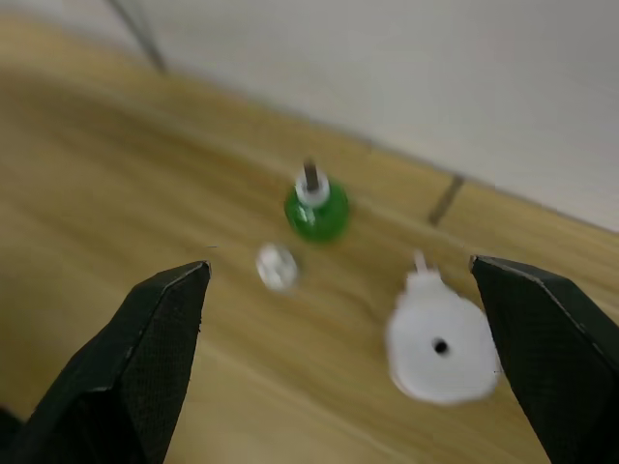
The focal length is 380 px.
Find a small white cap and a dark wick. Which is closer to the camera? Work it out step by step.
Small white cap: pixel (276, 265), depth ≈ 25.3 cm
Dark wick: pixel (310, 168), depth ≈ 21.8 cm
Comparison: 21.8 < 25.3
Answer: dark wick
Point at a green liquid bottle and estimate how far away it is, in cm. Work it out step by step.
Position in the image: (316, 203)
Edges: (296, 231), (335, 184)
Span in the image = √((335 - 296)² + (231 - 184)²) = 61 px
Physical span ≈ 3.9 cm
Depth = focal length × physical span / span in the image = 380 × 3.9 / 61 = 24.3 cm
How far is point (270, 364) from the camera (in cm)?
24.9
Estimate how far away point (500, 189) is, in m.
0.278
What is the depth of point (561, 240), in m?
0.267
